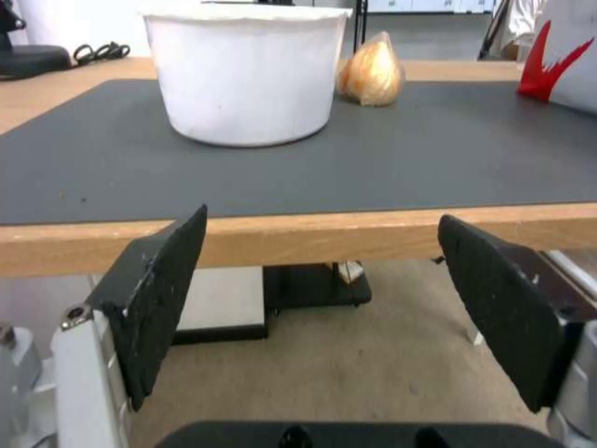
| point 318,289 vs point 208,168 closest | point 208,168 |
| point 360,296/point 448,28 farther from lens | point 448,28 |
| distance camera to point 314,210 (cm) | 23.0 |
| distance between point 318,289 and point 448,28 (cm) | 262.5 |
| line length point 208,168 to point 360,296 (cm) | 107.5 |
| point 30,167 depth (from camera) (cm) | 26.6 |
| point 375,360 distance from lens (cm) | 110.3 |
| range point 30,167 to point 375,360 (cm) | 106.8 |
